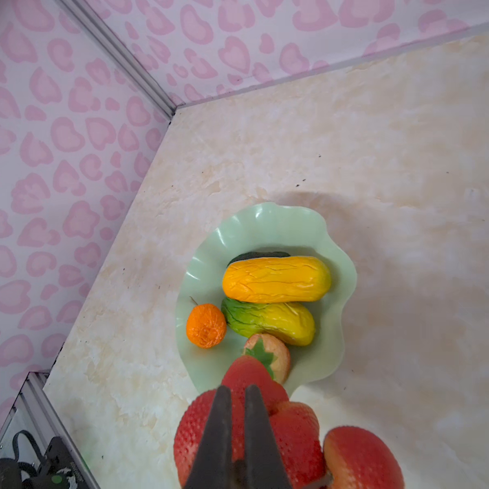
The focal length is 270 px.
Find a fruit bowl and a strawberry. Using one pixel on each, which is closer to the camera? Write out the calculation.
Fruit bowl: pixel (268, 226), depth ≈ 35.3 cm
Strawberry: pixel (363, 465), depth ≈ 11.1 cm
Depths: 11.1 < 35.3
Answer: strawberry
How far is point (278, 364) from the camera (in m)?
0.264
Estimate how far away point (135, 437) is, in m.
0.404
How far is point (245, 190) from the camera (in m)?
0.470
